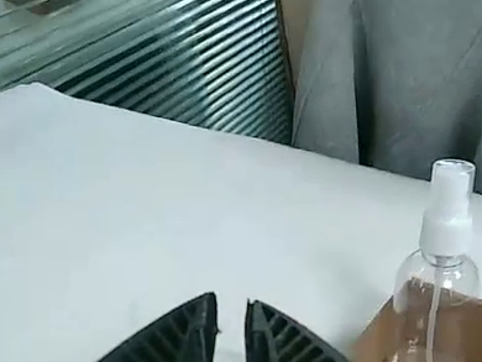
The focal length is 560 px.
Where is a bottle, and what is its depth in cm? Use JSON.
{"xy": [438, 281], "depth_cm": 26.3}
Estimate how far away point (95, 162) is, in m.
0.544
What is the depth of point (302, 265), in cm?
40.9
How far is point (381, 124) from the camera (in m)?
0.509
